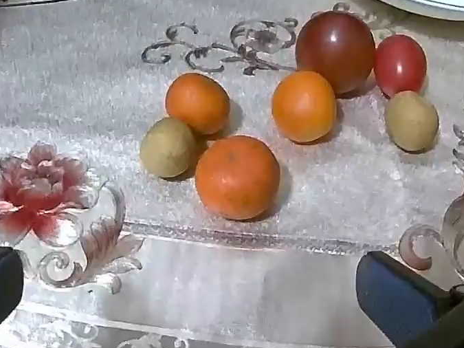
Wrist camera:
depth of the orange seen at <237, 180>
20.2 centimeters
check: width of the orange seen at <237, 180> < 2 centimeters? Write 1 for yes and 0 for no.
0
